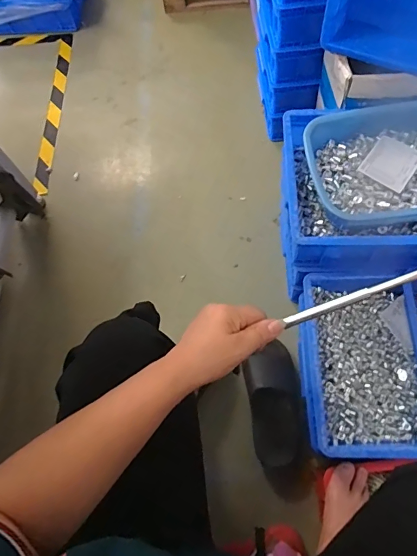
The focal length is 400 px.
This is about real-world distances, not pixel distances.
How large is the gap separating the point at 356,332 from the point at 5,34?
157.1 centimetres

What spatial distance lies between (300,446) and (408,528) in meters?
0.420

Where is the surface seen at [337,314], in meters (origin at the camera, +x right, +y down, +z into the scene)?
(0.257, 0.069, 0.800)

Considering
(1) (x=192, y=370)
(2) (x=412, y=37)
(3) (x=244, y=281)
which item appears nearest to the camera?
(1) (x=192, y=370)

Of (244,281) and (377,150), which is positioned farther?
(244,281)

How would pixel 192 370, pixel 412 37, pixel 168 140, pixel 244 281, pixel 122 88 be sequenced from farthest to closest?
pixel 122 88, pixel 168 140, pixel 244 281, pixel 412 37, pixel 192 370

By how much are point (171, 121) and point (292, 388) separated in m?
0.828

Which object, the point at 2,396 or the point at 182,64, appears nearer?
the point at 2,396

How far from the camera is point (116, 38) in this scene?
1.387 m

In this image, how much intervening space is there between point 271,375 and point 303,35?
2.440 feet

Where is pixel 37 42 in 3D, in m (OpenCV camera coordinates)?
(-0.624, -0.863, 1.404)

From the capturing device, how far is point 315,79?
94.3 cm

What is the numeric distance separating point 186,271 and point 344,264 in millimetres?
417

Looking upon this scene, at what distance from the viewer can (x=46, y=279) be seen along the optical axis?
1.055 m

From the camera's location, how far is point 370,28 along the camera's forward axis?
0.716m

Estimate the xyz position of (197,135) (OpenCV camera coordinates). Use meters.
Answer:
(-0.031, -0.424, 1.144)

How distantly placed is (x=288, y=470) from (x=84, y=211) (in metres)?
0.810

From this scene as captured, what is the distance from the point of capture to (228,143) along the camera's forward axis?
43.76 inches

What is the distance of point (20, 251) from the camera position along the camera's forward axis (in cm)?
110.4

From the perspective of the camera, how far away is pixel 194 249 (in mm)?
1062

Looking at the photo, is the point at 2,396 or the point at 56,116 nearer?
the point at 2,396

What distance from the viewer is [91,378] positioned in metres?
0.469

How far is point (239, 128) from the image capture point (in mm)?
1109
